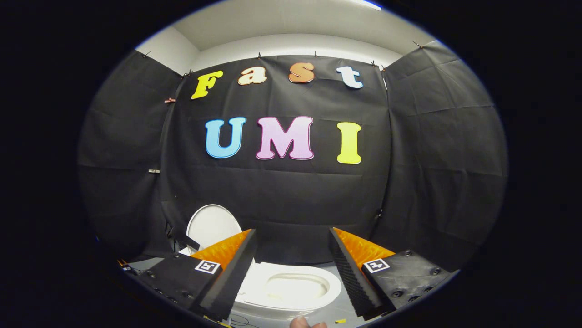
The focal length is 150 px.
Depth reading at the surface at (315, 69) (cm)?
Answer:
92
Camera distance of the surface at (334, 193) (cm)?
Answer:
93
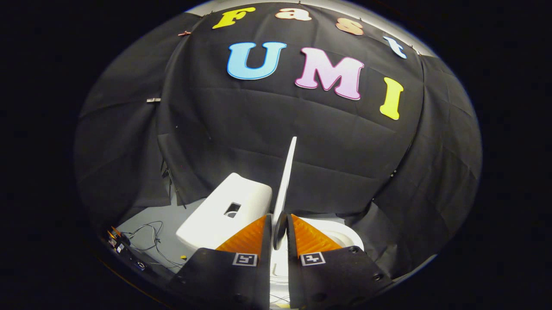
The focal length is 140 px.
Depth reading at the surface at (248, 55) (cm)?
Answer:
59
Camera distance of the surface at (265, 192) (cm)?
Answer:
53
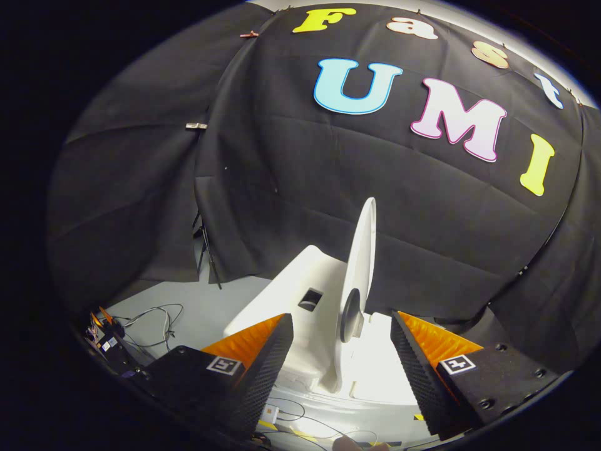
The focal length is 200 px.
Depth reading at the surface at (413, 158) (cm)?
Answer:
64
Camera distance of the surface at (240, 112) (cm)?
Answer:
86
